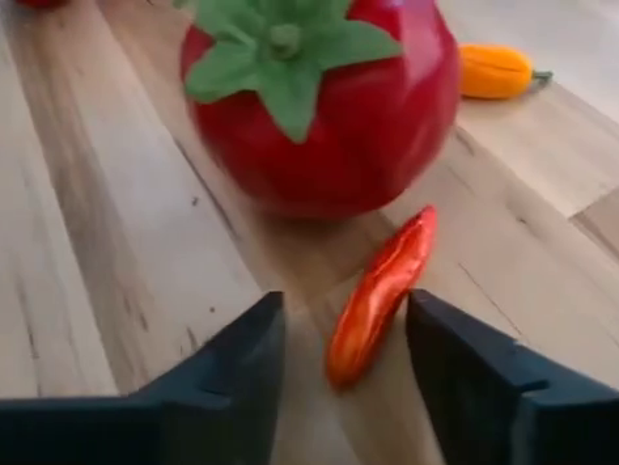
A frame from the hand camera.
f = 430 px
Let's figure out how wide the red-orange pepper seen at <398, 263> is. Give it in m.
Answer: 0.011m
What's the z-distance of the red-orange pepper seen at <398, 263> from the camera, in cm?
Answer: 11.1cm
